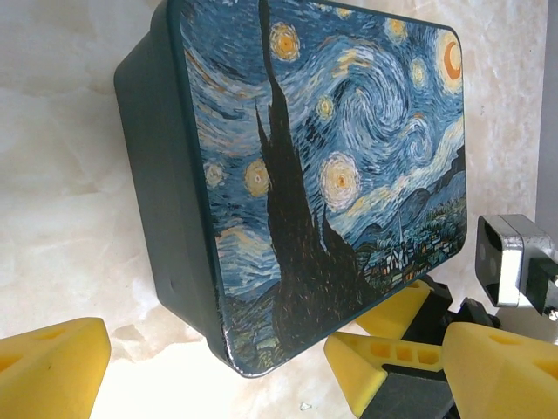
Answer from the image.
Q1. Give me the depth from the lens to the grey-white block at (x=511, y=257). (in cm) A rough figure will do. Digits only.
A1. 17

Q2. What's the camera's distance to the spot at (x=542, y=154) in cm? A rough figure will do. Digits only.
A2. 54

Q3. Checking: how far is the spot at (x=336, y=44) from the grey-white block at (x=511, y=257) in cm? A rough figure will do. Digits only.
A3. 14

